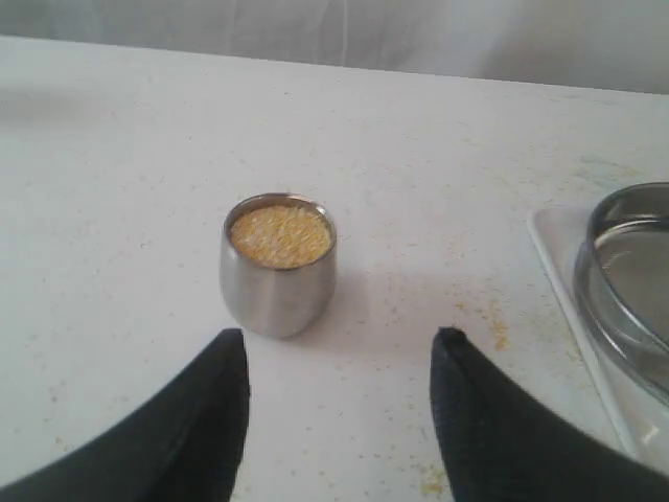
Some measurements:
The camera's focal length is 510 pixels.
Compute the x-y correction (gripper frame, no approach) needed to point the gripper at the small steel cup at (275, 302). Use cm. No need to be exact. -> left: 3 / down: 7
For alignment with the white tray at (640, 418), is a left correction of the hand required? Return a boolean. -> false
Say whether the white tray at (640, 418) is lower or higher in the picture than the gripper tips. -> lower
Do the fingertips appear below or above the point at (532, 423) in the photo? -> above
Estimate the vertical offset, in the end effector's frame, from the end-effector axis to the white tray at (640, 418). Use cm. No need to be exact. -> down: 15
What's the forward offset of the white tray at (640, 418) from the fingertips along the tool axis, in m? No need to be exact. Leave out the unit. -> 0.16
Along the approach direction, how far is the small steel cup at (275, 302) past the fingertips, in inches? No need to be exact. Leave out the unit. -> 6
